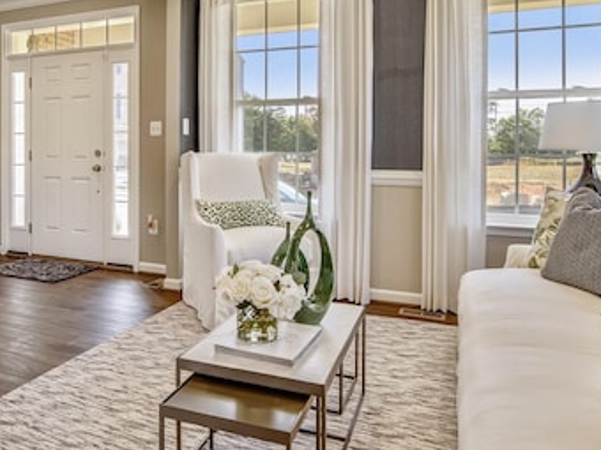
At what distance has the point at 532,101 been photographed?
4057mm

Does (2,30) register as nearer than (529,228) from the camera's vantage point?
No

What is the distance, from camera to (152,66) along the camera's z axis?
4.57m

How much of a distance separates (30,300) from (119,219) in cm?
135

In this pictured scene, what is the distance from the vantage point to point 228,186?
13.6ft

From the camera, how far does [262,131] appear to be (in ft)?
15.0

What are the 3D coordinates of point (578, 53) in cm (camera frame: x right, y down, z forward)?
(177, -113, 393)

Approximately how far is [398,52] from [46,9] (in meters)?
3.35

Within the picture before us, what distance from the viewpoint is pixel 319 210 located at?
4.35m

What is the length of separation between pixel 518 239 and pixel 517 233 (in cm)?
4

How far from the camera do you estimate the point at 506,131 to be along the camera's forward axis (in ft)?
13.5

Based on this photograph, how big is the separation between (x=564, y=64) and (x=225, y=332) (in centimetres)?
314

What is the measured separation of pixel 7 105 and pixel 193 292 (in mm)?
3100

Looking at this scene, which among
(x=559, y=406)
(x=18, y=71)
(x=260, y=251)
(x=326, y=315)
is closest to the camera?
(x=559, y=406)

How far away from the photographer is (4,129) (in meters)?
5.19

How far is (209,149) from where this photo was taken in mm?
4490

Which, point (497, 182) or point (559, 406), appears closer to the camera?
point (559, 406)

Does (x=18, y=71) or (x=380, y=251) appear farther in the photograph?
(x=18, y=71)

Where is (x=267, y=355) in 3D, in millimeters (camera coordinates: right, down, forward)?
(-109, 398, 1772)

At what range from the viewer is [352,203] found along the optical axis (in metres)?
4.22

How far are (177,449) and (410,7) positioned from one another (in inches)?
134

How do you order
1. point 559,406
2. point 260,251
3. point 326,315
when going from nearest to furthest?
point 559,406 → point 326,315 → point 260,251

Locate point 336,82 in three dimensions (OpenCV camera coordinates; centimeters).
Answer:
(26, -107, 418)
